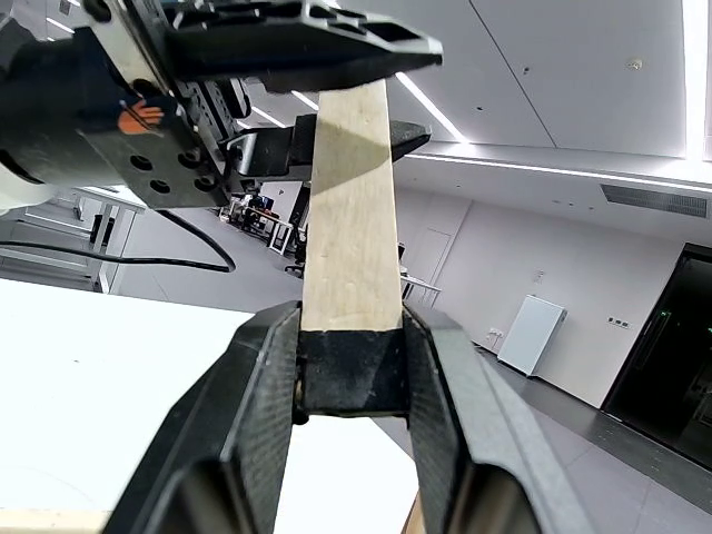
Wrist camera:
Now find how far the spot at (53, 386) is from the spot at (20, 456). In cm, please.
Answer:
12 cm.
Camera-wise, the spot at (61, 349) or the spot at (20, 456), which is closer?
Answer:
The spot at (20, 456).
What's farther from the viewpoint: the spot at (100, 142) or the spot at (267, 42)?
Answer:
The spot at (100, 142).
If I'm looking through this camera, how far away is the spot at (384, 310) (cm)?
Answer:
9 cm.
In this picture, how far from the camera is the spot at (115, 171) (cm)?
Answer:
15 cm.
Measure how far the spot at (115, 171) and the spot at (267, 42) are from each other. In cm, please.
Answer:
9 cm.
what is distance of the spot at (53, 386) to the camera
In cm, please.
Answer:
39 cm.
